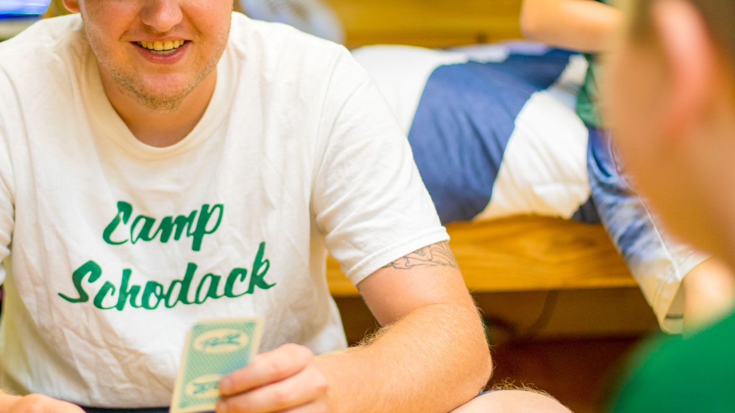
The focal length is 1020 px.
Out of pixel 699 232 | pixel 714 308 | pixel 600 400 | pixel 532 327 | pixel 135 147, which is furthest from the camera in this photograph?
pixel 532 327

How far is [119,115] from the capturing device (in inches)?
48.0

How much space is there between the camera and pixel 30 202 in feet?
3.85

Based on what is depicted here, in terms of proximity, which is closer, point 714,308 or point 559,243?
point 714,308

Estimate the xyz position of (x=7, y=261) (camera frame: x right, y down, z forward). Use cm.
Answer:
(-45, 7, 124)

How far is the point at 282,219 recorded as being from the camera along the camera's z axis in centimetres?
123

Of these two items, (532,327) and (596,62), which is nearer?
(596,62)

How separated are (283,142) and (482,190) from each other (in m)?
0.67

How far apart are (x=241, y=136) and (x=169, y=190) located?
111mm

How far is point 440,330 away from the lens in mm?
1119

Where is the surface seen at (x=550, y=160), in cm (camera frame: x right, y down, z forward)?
(32, -8, 181)

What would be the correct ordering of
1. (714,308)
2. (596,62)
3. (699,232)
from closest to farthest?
1. (699,232)
2. (714,308)
3. (596,62)

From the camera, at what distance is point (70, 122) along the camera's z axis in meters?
1.19

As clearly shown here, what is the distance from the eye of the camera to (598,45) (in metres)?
1.68

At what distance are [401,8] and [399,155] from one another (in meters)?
1.62

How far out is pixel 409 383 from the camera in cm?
106

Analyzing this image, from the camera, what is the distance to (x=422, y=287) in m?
1.16

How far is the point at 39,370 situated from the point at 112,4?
45 cm

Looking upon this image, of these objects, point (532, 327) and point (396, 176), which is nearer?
point (396, 176)

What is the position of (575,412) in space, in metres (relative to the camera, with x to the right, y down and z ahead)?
(0.41, 0.41, 2.07)

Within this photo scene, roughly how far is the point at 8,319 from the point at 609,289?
71.1 inches

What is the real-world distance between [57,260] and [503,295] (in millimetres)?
1665

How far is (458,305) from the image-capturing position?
1.16 meters
